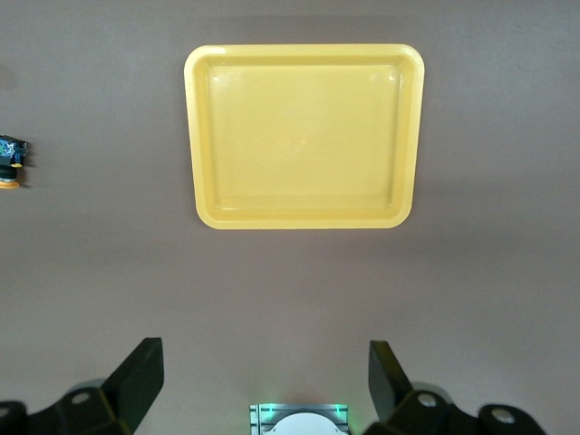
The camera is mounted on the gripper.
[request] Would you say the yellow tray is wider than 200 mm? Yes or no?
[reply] Yes
